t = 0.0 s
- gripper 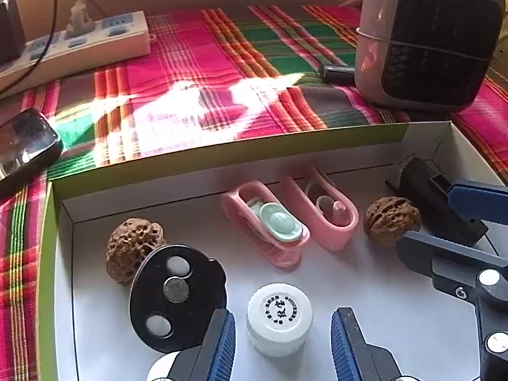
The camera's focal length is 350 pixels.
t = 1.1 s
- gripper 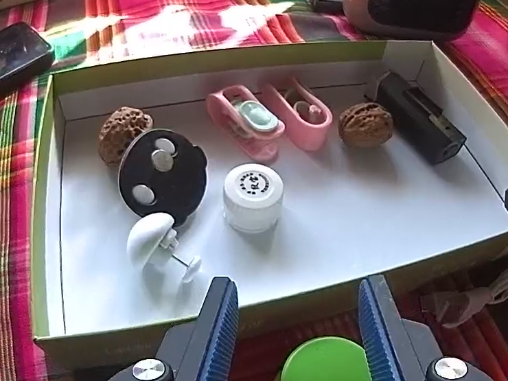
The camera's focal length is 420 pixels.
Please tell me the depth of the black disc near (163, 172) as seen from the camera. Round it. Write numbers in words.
eighteen centimetres
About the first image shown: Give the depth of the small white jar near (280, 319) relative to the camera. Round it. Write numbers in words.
fourteen centimetres
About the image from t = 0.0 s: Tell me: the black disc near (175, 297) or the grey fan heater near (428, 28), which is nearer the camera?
the black disc
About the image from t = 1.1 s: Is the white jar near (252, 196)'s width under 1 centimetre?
no
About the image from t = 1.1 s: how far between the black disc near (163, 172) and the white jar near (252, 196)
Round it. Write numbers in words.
four centimetres
